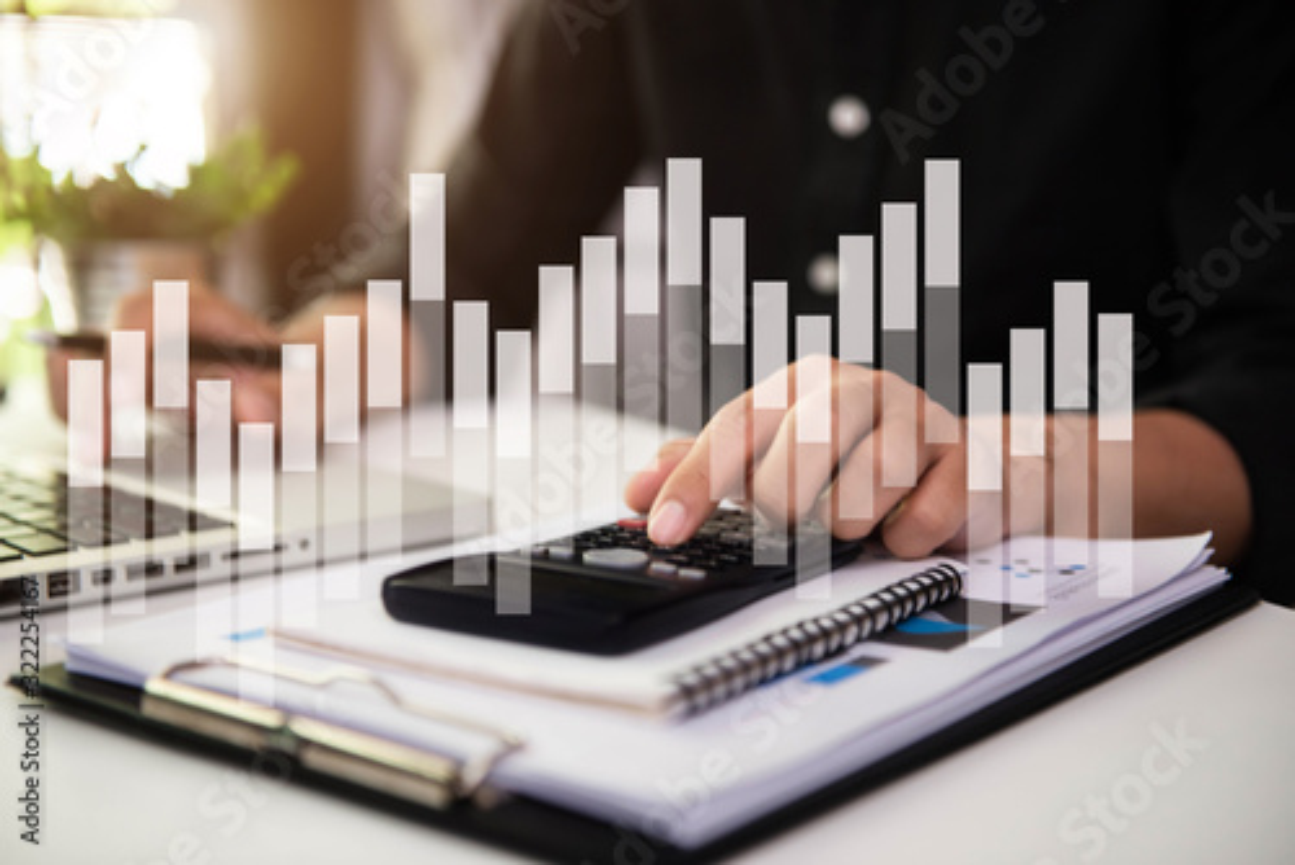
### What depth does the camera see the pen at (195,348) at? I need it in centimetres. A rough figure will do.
Roughly 101 centimeters

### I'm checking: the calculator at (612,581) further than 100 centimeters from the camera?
No

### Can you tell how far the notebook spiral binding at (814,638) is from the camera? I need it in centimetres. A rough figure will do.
Roughly 56 centimeters

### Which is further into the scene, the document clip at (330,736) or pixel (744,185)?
Pixel (744,185)

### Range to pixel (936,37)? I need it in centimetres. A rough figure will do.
Roughly 116 centimeters

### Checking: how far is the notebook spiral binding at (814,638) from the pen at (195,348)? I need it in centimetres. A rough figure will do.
Roughly 55 centimeters

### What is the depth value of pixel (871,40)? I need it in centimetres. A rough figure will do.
Roughly 117 centimeters

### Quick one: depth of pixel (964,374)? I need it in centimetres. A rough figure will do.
Roughly 118 centimeters

